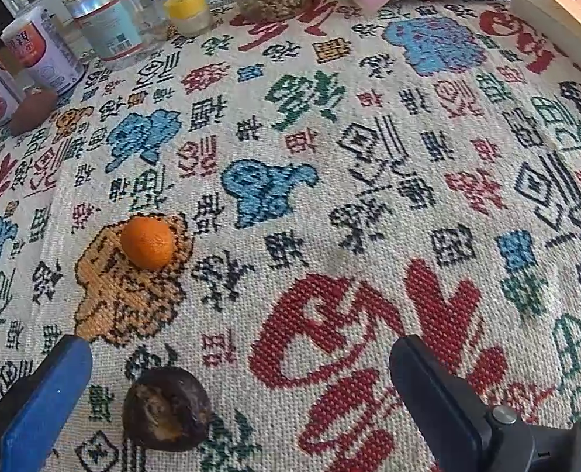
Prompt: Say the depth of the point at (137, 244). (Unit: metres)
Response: 0.185 metres

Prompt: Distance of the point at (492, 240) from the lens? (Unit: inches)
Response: 6.8 inches

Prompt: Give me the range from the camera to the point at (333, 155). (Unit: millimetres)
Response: 220 millimetres

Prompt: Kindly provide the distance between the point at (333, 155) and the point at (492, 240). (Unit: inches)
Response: 4.3 inches

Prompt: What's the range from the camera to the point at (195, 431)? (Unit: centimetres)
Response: 13.6 centimetres

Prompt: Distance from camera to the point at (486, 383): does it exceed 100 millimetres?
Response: yep

